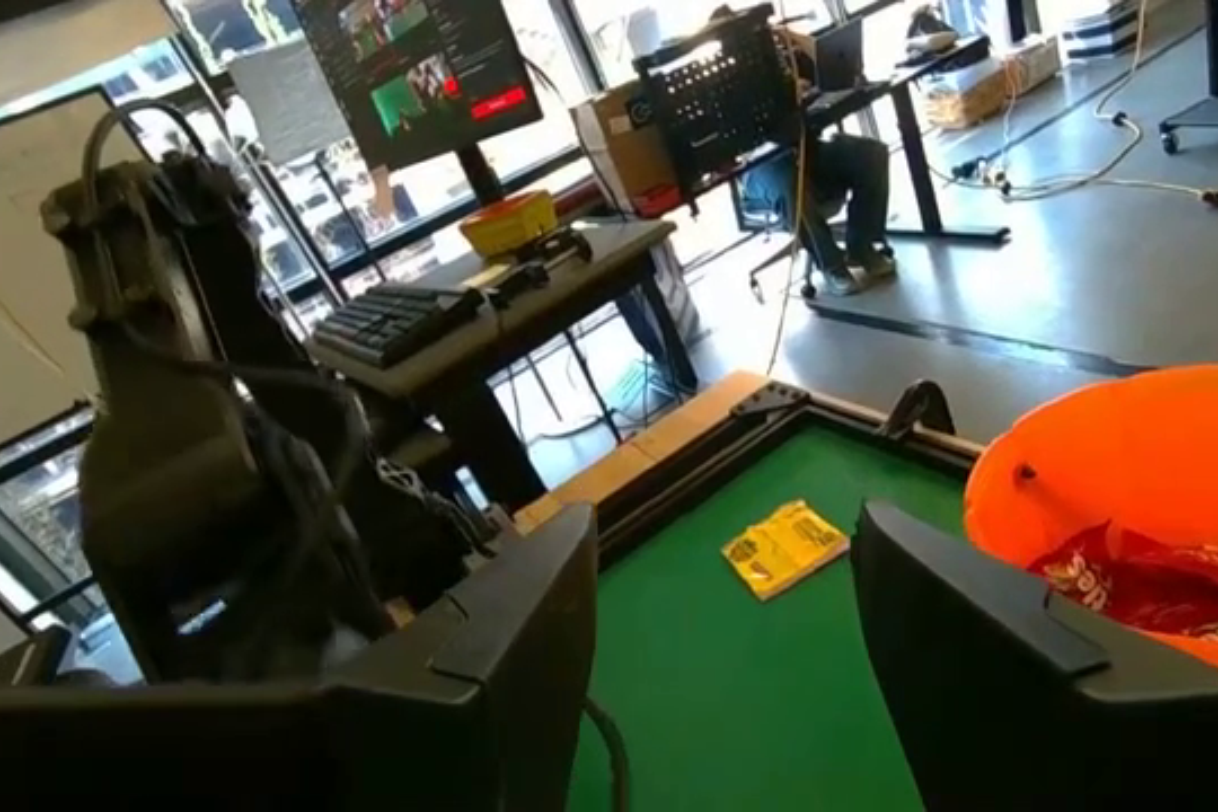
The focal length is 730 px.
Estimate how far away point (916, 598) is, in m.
0.083
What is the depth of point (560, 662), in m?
0.078
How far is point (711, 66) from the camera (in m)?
2.313
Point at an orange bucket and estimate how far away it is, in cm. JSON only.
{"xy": [1216, 454], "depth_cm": 35.6}
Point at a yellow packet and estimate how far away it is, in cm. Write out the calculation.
Location: (790, 542)
Endpoints: (743, 576), (825, 521)
Span in pixels = sqrt((825 - 743)^2 + (576 - 521)^2) = 99 px
Real span: about 7.7 cm
Distance from the camera = focal length * real span / span in pixels = 730 * 7.7 / 99 = 56.8 cm
